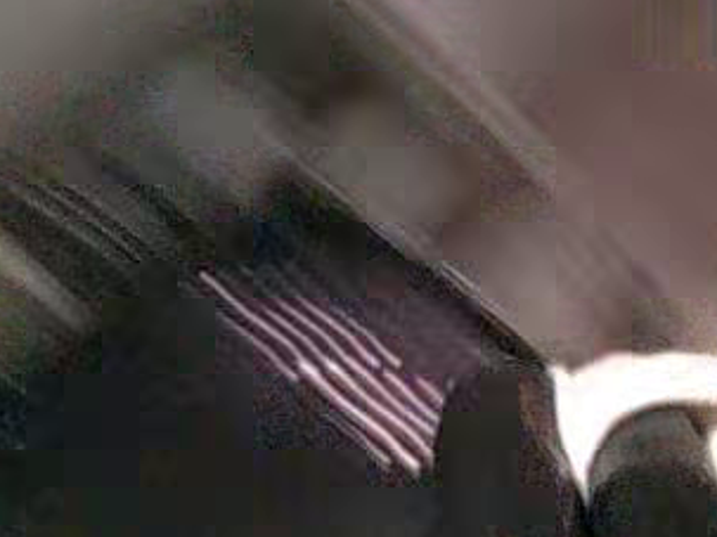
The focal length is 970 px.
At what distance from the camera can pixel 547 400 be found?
0.083 meters

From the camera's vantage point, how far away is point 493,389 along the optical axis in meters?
0.084

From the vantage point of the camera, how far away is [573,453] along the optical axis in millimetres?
77

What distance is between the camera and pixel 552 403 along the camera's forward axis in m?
0.083

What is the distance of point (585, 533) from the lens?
69mm
